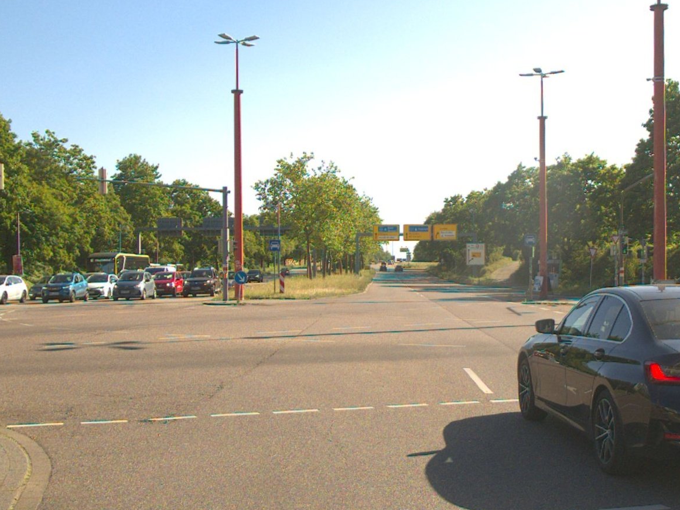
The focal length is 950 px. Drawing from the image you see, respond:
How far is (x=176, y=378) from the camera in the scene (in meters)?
13.6

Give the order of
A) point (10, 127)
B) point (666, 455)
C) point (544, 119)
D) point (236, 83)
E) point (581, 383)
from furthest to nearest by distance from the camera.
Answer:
1. point (10, 127)
2. point (544, 119)
3. point (236, 83)
4. point (581, 383)
5. point (666, 455)

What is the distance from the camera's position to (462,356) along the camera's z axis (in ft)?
56.9

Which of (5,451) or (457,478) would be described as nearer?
(457,478)

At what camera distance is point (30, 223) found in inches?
2973

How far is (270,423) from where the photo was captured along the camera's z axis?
9.90 m

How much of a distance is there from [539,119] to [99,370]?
143 ft

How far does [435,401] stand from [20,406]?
16.1 feet

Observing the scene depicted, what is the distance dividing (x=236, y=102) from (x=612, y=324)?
41791 mm

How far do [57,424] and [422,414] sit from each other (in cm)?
388

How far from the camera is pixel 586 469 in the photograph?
24.5 ft

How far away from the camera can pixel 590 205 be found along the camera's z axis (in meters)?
73.4

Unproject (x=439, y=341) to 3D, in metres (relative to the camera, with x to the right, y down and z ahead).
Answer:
(2.19, 1.81, 20.71)

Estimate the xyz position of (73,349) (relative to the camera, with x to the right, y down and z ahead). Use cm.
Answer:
(-523, 176, 1882)

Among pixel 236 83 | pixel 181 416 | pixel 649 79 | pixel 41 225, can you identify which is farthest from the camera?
pixel 41 225

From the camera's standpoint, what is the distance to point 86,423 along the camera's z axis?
32.8 ft

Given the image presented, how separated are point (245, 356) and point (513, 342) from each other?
6309mm

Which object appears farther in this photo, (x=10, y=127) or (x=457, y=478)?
(x=10, y=127)

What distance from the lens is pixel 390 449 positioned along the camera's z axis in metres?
8.35

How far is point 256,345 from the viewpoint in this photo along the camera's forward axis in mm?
19550

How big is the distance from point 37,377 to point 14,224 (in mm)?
64281

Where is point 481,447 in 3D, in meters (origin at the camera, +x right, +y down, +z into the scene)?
(1.28, 1.66, 8.48)

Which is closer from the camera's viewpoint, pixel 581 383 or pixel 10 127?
pixel 581 383
